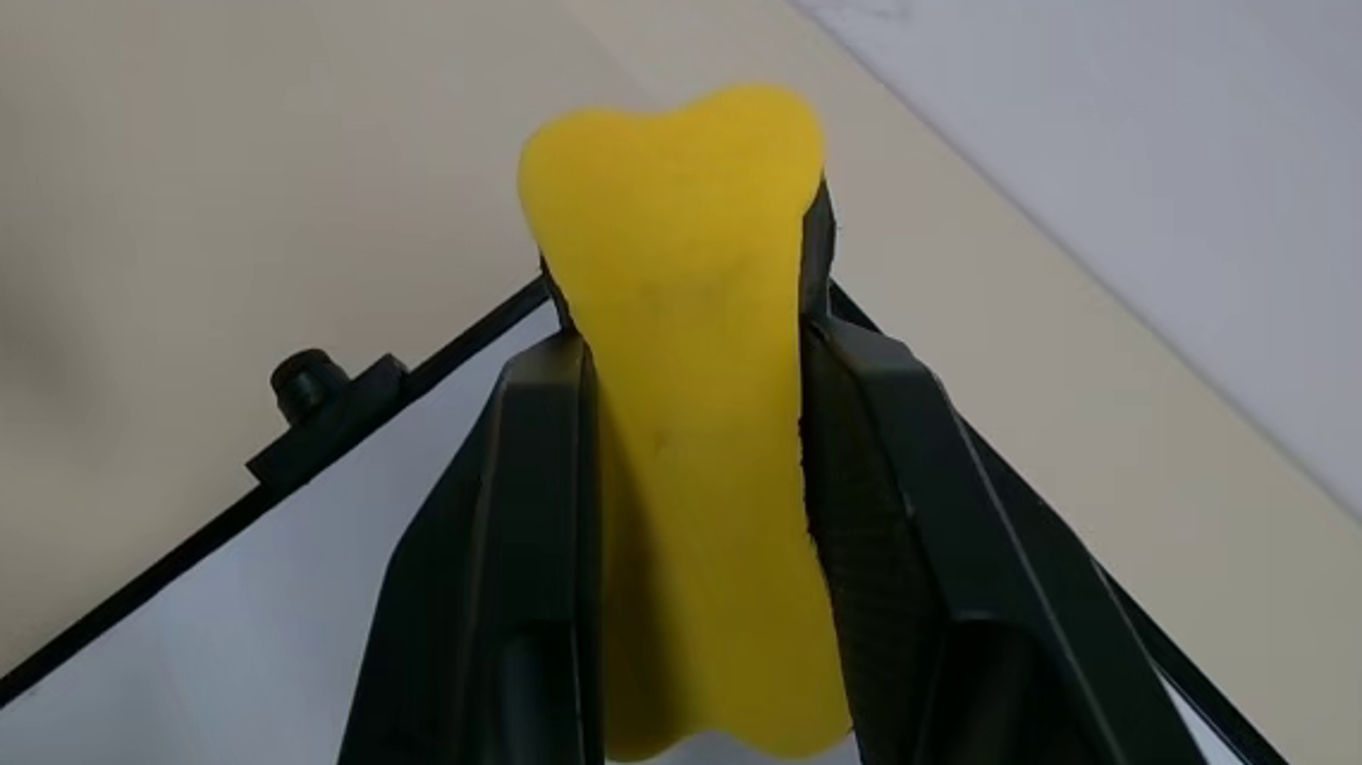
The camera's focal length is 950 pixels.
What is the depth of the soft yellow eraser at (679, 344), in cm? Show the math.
True span ≈ 5.9 cm
Endpoints: (668, 114), (698, 730)
Span in pixels = √((698 - 668)² + (730 - 114)²) = 617 px
Depth = focal length · true span / span in pixels = 950 · 5.9 / 617 = 9.1 cm
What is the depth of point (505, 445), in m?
0.072
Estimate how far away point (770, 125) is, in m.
0.097
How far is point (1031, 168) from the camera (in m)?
0.549
